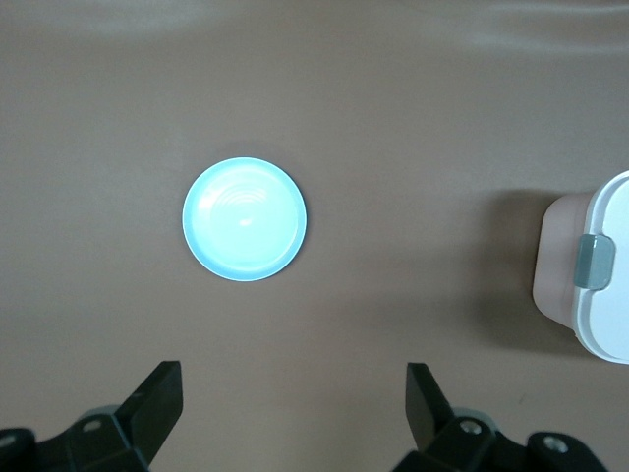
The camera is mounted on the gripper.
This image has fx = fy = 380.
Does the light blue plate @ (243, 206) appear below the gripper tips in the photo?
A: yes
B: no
B: no
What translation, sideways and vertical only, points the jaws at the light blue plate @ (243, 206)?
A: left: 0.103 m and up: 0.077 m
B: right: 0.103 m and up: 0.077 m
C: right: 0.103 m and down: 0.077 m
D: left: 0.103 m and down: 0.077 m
A: left: 0.103 m and up: 0.077 m
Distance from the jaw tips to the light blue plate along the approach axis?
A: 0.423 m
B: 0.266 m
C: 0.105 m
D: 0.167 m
A: 0.423 m
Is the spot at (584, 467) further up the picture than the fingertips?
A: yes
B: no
B: no
